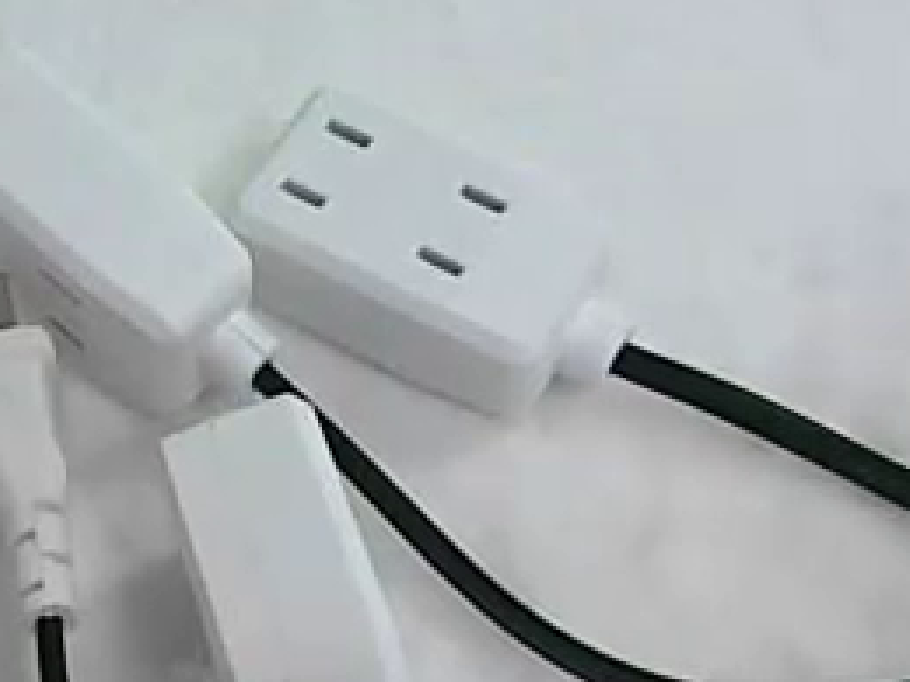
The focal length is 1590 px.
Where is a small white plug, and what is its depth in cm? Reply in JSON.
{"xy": [446, 267], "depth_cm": 19.1}
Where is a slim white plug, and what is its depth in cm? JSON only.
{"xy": [127, 267], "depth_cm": 18.5}
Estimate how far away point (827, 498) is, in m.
0.193
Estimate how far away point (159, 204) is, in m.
0.190
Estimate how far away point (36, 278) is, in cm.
19.4
